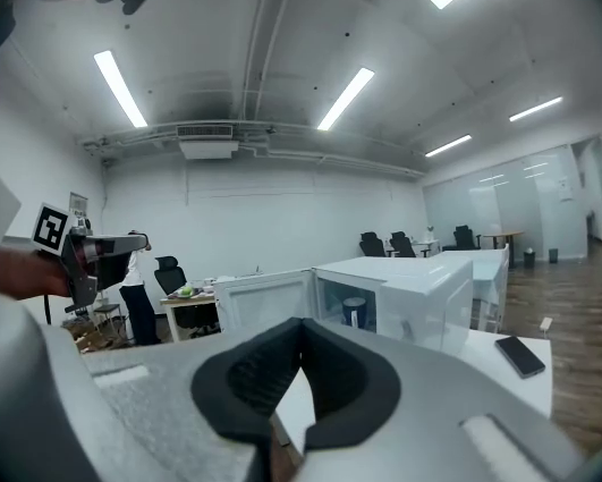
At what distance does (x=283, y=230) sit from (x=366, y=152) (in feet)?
10.781

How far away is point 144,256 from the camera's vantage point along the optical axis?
2603 mm

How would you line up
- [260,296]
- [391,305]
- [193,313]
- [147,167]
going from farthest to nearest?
1. [147,167]
2. [193,313]
3. [260,296]
4. [391,305]

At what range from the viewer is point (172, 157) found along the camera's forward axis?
2.772 meters

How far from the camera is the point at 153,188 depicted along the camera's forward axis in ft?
8.748

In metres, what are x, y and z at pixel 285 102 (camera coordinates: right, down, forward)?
(-0.303, -2.624, 2.696)

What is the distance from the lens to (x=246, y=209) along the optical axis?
329.4cm

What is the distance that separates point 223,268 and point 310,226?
6.515 feet

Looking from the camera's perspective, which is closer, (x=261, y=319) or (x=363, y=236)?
(x=261, y=319)

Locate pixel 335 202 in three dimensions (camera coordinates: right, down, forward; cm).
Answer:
(81.6, -92.2, 399.5)

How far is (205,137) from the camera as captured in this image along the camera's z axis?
2.361 meters

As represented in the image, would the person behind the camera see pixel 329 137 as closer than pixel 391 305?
No

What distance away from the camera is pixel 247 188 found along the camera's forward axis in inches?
130.04

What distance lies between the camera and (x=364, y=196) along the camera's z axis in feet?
14.190

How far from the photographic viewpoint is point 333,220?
396.0 centimetres

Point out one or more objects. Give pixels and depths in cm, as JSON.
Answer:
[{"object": "cup", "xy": [355, 312], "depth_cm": 51.4}]

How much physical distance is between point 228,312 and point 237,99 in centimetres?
302.2

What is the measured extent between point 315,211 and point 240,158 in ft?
6.546
